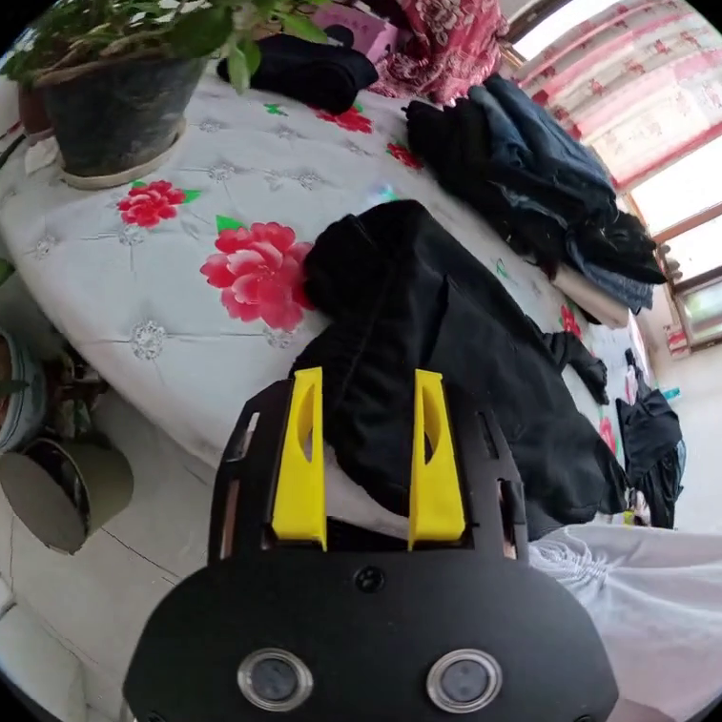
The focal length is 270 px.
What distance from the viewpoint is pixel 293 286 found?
0.976 ft

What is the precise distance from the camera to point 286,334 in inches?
10.83

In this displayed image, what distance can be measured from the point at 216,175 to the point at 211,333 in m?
0.241

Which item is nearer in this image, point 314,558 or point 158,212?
point 314,558

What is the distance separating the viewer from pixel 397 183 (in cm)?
44.4

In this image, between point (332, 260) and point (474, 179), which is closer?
point (332, 260)

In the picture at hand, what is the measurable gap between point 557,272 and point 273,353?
80.4cm

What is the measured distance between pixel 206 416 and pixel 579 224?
867 millimetres

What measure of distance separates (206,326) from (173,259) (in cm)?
9.1

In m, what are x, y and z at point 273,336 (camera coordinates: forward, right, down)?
(0.268, -0.090, -0.026)

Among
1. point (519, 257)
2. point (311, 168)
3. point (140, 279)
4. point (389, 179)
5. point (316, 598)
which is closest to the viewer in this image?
point (316, 598)

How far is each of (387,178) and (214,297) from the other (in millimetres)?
384

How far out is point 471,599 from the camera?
0.039 metres

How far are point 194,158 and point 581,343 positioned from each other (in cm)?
88.9

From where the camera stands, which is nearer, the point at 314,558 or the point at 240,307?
the point at 314,558

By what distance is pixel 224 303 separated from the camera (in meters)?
0.254

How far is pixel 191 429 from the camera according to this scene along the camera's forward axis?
225 millimetres

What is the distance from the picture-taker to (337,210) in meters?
0.360

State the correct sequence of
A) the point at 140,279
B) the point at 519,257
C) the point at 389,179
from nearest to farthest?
the point at 140,279 < the point at 389,179 < the point at 519,257

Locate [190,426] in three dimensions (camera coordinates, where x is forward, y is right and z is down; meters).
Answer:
(0.224, -0.165, 0.061)

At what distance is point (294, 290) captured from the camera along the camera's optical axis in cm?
29.7

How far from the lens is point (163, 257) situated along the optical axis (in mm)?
235

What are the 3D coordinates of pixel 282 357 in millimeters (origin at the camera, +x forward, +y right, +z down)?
(266, -79, -4)
